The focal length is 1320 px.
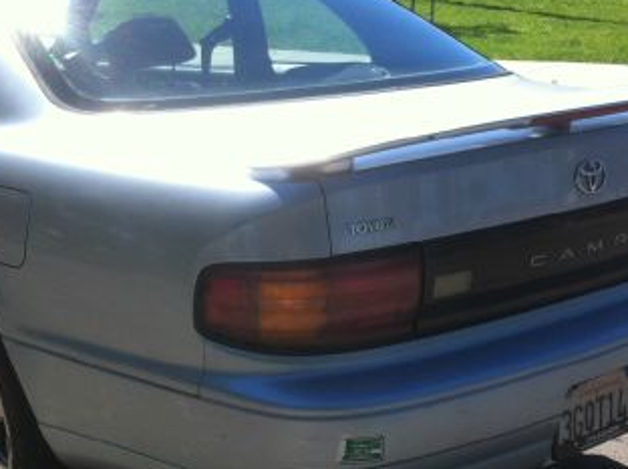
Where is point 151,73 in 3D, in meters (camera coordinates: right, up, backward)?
(-0.43, 0.43, -3.50)

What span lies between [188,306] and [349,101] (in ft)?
3.10

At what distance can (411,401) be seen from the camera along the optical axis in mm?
2731

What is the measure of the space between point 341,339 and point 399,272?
0.62ft

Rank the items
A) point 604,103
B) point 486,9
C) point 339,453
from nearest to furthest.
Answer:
point 339,453 → point 604,103 → point 486,9

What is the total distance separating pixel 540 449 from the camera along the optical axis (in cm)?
302

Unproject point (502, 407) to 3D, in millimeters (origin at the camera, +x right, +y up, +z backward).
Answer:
(408, -376, -2887)

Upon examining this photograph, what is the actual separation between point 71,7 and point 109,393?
1174 millimetres

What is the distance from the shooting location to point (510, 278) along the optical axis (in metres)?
3.02

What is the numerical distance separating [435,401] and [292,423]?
0.32 m

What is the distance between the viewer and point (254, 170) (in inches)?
108

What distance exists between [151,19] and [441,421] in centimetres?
156

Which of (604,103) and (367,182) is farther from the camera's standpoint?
(604,103)

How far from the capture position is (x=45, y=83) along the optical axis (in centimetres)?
328

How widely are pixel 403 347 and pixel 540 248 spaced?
46 centimetres

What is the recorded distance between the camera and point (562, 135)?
3113 mm

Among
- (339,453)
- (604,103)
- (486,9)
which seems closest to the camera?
(339,453)

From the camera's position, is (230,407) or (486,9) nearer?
(230,407)

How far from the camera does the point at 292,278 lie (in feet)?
8.81

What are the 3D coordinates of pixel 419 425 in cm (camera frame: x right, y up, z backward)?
(22, -40, -275)

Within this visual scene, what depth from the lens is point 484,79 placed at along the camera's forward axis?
3.92 m

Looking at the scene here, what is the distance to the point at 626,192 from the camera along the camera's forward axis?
3.29 meters

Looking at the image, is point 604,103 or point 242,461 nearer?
point 242,461
